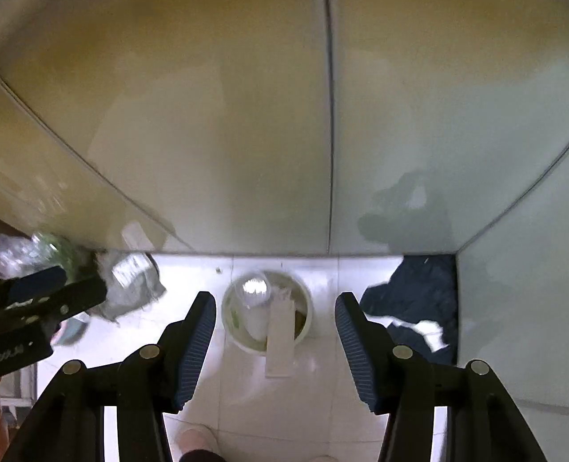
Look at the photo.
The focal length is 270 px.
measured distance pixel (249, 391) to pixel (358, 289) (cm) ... 38
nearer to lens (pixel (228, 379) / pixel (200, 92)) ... pixel (200, 92)
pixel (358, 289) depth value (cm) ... 66
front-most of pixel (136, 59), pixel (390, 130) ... pixel (136, 59)
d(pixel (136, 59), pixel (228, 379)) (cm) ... 69
